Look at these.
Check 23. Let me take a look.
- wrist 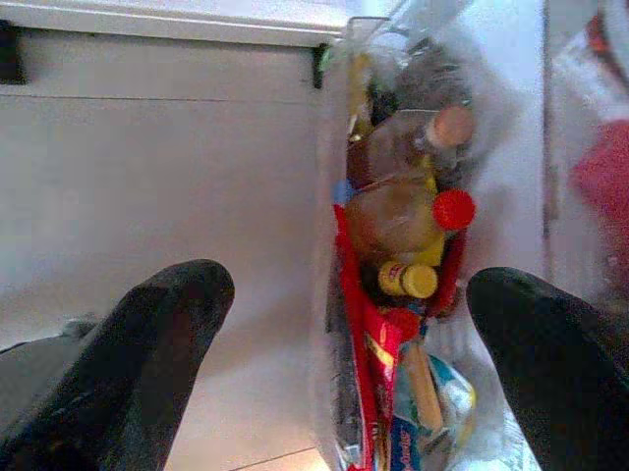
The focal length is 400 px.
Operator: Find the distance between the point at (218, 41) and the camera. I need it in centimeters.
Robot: 58.6 centimeters
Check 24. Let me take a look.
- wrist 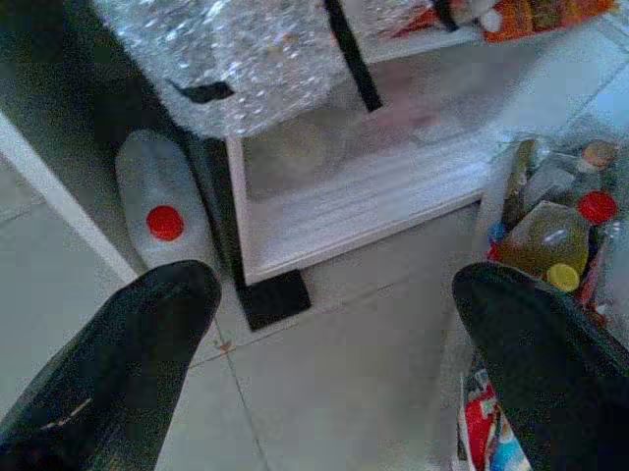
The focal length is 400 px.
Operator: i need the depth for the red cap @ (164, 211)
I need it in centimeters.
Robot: 49.9 centimeters
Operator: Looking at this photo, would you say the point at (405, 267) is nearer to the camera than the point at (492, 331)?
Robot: nope
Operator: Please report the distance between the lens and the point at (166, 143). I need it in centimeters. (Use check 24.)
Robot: 49.7 centimeters
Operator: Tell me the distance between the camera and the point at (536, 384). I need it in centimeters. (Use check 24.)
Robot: 7.5 centimeters
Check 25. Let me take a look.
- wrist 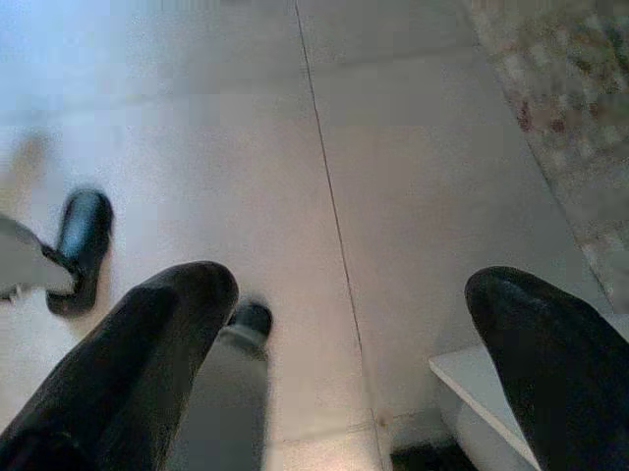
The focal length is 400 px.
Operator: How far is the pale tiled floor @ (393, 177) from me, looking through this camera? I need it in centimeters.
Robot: 60.6 centimeters
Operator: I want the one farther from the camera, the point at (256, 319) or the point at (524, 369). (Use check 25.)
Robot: the point at (256, 319)
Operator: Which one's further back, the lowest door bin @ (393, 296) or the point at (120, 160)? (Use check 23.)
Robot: the point at (120, 160)
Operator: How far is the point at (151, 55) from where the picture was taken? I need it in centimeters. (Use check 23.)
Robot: 55.8 centimeters
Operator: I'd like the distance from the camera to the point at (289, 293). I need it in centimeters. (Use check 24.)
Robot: 64.1 centimeters
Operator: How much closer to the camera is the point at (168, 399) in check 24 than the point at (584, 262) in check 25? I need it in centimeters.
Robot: 57.5 centimeters
